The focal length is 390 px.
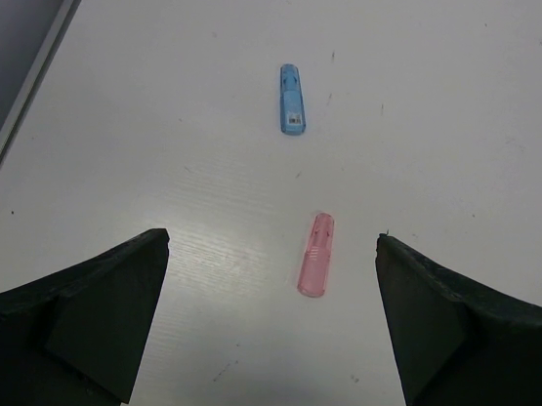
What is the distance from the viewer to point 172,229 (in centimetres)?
38.5

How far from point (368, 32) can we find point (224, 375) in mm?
422

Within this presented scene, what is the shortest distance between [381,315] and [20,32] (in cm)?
49.4

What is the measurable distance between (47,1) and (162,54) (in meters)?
0.159

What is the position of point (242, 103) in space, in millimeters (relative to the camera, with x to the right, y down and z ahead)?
(-31, -110, 426)

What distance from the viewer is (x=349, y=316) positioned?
1.255 feet

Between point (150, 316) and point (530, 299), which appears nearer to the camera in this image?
point (150, 316)

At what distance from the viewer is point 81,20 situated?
0.430 m

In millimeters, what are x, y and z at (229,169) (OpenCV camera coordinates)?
(-43, -36, 407)

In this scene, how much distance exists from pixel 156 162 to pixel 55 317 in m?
0.334

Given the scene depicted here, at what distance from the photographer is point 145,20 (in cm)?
43.9

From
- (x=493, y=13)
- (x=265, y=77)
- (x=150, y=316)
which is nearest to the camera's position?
(x=150, y=316)

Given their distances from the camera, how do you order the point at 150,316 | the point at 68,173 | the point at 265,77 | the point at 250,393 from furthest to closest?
1. the point at 265,77
2. the point at 68,173
3. the point at 250,393
4. the point at 150,316

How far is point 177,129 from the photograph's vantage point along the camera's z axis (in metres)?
0.411

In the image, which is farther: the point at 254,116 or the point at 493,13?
the point at 493,13

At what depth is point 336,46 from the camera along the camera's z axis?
1.505ft

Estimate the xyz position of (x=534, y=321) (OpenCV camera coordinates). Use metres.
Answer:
(0.044, 0.020, 0.062)

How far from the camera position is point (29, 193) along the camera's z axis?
379 mm

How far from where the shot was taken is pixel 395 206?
16.40 inches

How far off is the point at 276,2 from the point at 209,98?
0.156 m

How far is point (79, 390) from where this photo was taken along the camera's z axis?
9.1cm

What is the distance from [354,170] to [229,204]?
14.2 cm
